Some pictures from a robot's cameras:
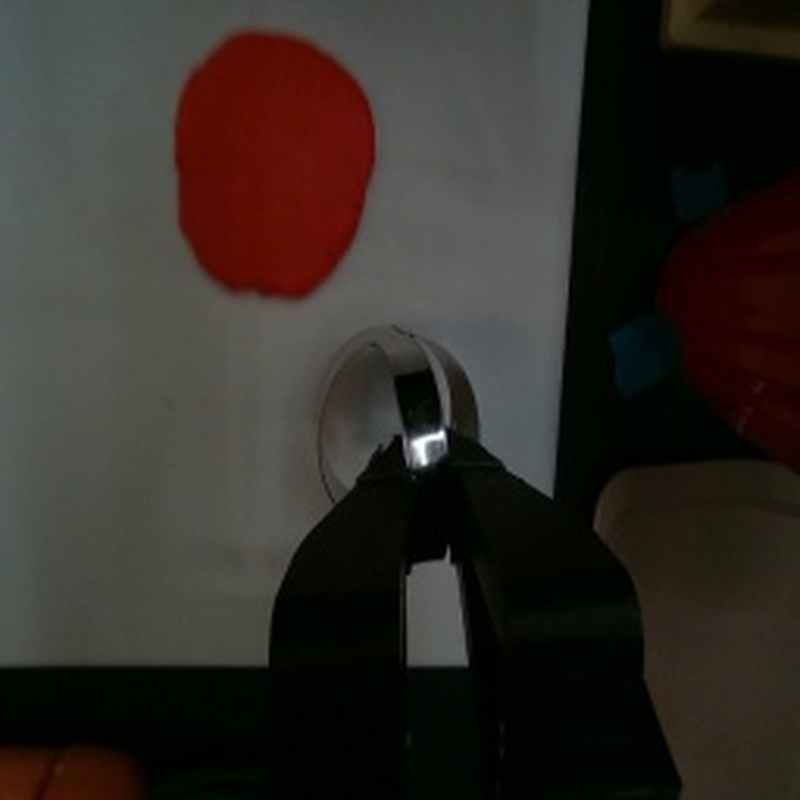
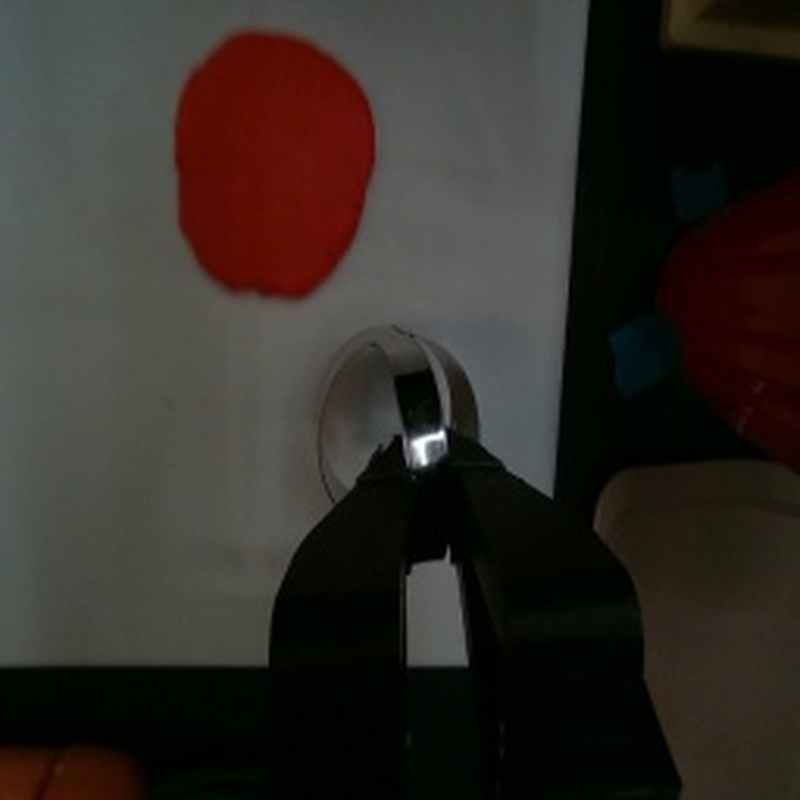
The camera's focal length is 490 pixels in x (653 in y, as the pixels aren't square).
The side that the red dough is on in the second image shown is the left.
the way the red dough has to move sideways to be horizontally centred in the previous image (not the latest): right.
